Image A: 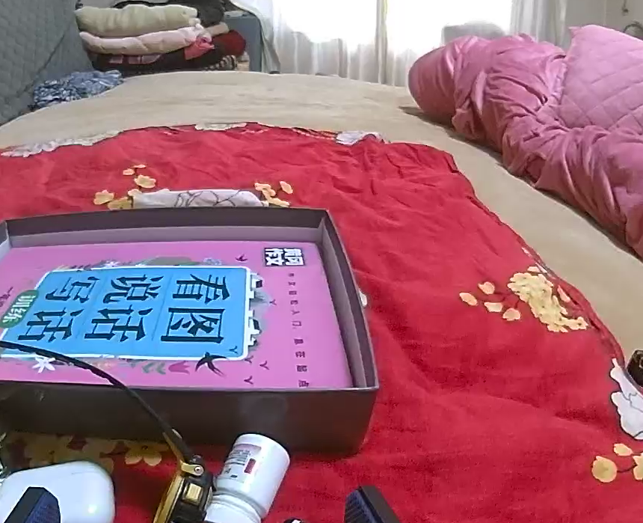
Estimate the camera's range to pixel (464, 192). 24.4 inches
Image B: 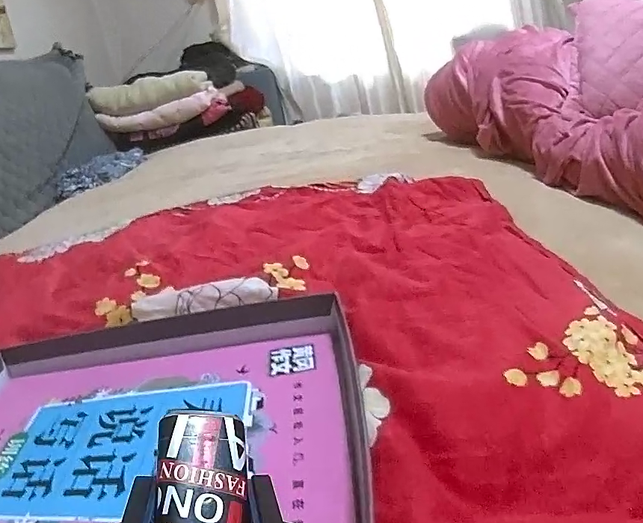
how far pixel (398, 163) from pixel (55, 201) 42.3 inches
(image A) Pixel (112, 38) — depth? 66.5 inches
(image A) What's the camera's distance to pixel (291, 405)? 7.8 inches
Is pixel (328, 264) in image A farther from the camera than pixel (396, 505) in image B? Yes
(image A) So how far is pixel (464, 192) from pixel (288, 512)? 20.8 inches
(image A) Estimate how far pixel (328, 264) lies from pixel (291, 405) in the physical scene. 6.9 inches
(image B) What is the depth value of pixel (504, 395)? 9.9 inches
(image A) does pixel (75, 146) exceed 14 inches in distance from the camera Yes
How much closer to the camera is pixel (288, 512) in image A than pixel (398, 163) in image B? 28.2 inches
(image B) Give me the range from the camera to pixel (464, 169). 32.0 inches
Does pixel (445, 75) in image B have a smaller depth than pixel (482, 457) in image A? No
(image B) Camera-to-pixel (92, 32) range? 90.7 inches
